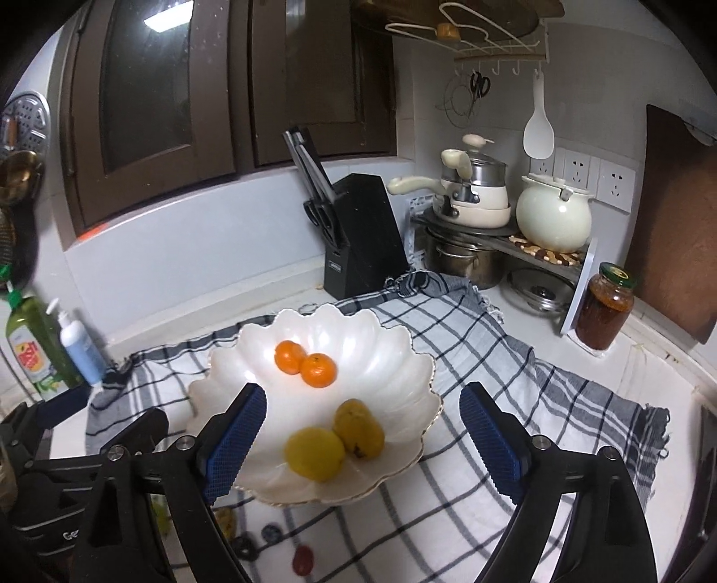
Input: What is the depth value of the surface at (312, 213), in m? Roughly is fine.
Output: 0.48 meters
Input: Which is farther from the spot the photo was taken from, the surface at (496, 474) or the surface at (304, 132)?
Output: the surface at (304, 132)
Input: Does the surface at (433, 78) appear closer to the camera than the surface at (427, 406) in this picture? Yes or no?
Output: no
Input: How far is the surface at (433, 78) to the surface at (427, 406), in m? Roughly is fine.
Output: 0.70 meters
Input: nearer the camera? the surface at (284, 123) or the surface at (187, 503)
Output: the surface at (187, 503)
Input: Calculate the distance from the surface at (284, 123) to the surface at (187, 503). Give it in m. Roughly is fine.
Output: 0.60 meters
